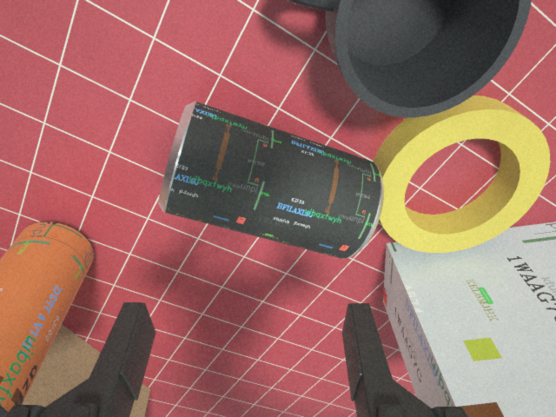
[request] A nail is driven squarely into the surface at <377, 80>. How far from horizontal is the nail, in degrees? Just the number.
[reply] 5
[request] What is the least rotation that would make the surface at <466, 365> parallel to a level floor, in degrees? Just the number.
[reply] 90
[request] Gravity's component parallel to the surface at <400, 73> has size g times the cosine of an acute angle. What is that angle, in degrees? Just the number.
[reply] 7
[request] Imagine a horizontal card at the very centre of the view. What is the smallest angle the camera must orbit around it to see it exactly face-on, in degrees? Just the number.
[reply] 36
